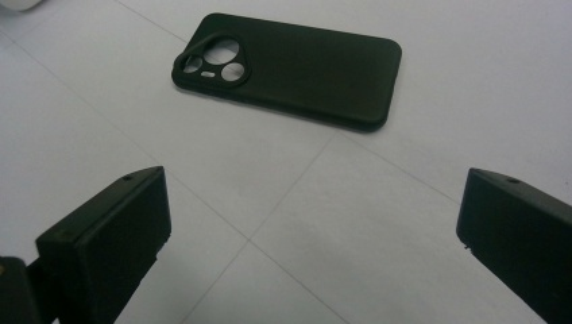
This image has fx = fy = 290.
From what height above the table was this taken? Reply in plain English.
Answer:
It's 18.0 centimeters up.
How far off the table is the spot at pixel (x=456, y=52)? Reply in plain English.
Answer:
Its height is 0.0 centimeters.
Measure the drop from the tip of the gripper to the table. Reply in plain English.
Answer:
I'd estimate 7.4 centimeters.
